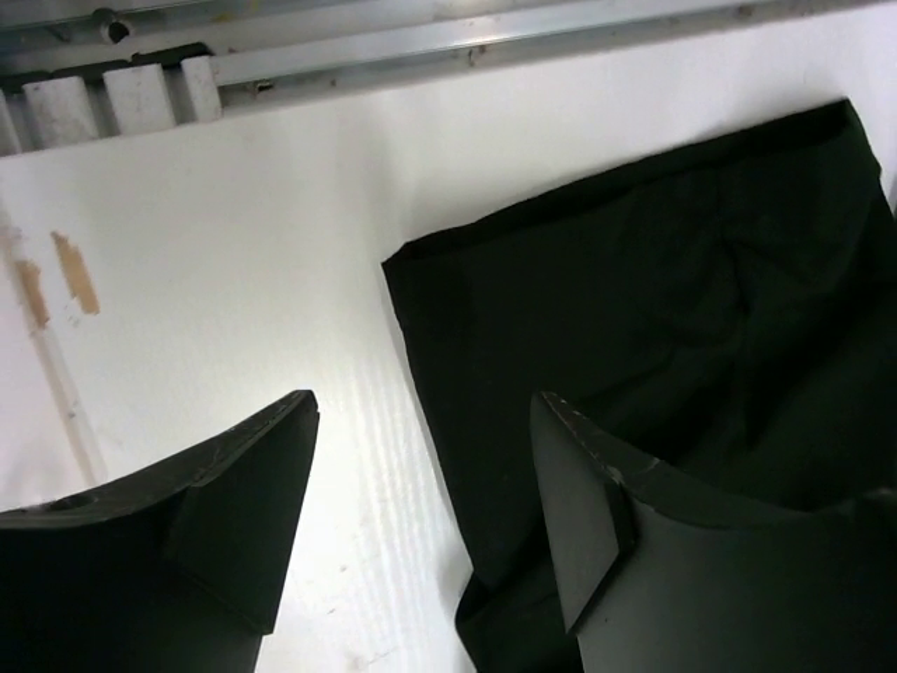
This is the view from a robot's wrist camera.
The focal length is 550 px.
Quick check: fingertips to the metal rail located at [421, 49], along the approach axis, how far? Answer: 14.2cm
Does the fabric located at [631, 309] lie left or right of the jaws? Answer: right
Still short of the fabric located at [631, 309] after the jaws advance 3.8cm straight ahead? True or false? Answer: true
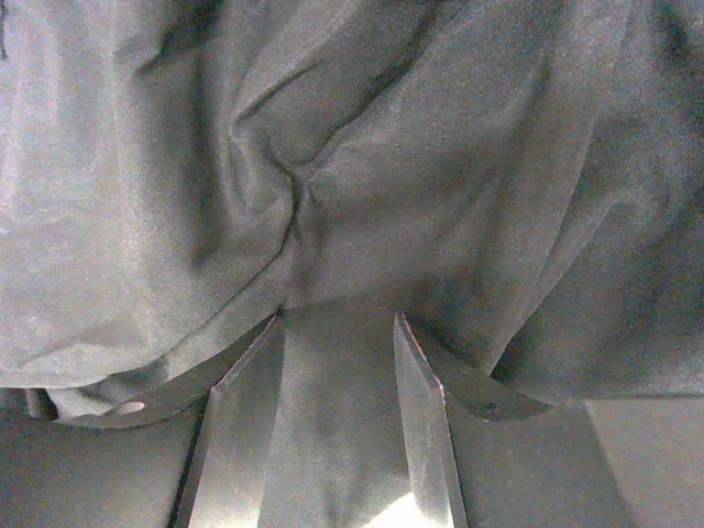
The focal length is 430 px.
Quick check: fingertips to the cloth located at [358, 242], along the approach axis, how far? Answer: 0.8cm
